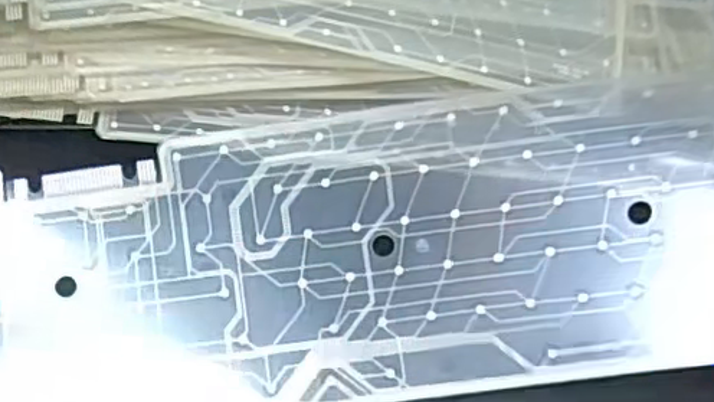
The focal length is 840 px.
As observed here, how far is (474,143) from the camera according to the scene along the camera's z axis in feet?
1.07

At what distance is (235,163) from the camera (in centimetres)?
32.7

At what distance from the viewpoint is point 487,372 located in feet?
1.09

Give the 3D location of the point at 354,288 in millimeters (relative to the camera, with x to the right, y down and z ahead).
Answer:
(-2, 34, 329)

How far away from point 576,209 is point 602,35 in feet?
0.32

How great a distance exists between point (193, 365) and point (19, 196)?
9.8 cm

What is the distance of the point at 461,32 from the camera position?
0.37 meters

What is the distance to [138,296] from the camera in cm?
32.0

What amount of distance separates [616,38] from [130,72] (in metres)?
0.21

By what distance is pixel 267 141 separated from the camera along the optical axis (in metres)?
0.33

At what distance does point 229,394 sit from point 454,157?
124mm

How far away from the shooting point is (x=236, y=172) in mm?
328

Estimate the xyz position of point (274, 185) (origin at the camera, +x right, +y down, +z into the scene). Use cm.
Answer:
(-3.3, -0.6, 32.8)

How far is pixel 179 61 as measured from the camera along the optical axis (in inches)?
14.47

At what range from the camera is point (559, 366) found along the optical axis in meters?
0.33

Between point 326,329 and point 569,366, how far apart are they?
93mm

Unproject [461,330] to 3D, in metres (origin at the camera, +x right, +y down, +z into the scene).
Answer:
(0.039, 0.050, 0.331)

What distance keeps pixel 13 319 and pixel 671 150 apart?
0.829 feet
